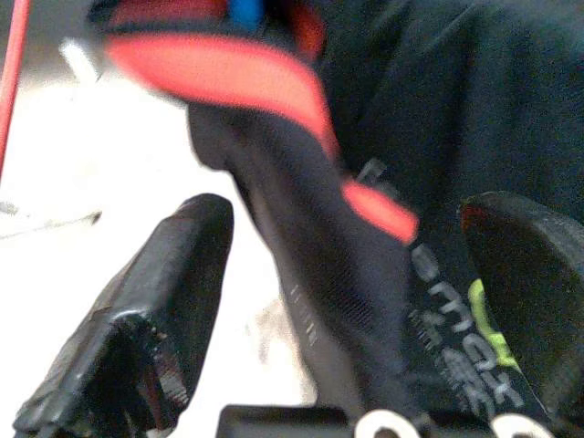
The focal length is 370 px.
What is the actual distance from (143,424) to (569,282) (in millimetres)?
76

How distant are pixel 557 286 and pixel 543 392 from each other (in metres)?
0.020

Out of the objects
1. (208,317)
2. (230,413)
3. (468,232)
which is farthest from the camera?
(468,232)

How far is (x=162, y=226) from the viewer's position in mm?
72

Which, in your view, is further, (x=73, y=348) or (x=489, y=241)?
(x=489, y=241)

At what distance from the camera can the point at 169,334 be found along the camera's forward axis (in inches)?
2.35

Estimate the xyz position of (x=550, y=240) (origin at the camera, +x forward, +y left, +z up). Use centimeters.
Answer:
(6.7, -4.8, -0.5)

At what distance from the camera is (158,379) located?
0.062 m

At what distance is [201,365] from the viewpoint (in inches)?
2.85

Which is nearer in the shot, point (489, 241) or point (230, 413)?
point (230, 413)

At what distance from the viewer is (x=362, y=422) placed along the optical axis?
0.063 metres

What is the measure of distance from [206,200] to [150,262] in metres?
0.027

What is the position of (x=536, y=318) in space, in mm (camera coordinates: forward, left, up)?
(72, -48, -20)

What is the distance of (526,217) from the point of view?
0.074 m

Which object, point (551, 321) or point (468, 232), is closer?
point (551, 321)

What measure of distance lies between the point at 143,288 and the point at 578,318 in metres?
0.072

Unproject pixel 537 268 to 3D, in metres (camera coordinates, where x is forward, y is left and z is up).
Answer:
(0.071, -0.048, -0.010)

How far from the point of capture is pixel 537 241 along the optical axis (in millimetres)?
70

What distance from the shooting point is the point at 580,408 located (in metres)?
0.060

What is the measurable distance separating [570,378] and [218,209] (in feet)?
0.242

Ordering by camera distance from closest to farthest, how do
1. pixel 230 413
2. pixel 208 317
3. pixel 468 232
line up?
pixel 230 413 → pixel 208 317 → pixel 468 232

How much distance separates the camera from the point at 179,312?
0.063 m
